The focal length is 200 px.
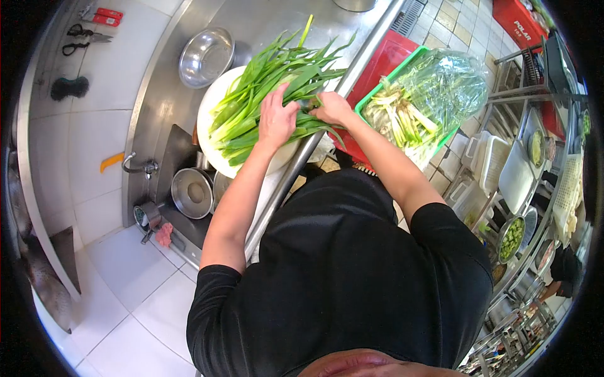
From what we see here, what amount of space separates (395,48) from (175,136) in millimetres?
1199

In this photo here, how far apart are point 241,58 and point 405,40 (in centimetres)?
78.0

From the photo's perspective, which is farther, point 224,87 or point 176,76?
point 176,76

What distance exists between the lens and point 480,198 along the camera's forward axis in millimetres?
923

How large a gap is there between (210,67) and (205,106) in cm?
20.2

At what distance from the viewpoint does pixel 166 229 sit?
0.846 metres

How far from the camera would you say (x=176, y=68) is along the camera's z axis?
584 mm

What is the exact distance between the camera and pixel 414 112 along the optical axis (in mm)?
644

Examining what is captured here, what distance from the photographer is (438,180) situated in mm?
1268

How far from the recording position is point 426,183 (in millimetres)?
333

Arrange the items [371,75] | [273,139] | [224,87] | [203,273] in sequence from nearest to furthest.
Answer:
1. [203,273]
2. [273,139]
3. [224,87]
4. [371,75]

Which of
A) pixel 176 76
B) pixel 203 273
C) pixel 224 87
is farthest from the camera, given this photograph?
pixel 176 76

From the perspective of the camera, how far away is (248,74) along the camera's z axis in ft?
1.583

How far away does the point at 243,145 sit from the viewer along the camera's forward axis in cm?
53.6

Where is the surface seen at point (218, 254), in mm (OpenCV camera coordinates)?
(-155, 139, 312)

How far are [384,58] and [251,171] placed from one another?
2.504 ft

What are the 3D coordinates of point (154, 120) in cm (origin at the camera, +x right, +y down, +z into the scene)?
(-65.6, -25.5, 64.6)

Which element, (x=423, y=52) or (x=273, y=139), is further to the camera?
(x=423, y=52)

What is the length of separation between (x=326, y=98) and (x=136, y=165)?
84.5 centimetres

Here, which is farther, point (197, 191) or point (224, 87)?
point (197, 191)

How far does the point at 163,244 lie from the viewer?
2.656 ft

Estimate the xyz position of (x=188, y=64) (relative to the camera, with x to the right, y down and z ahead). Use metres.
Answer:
(-0.431, -0.432, 0.546)

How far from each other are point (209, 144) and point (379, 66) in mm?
773
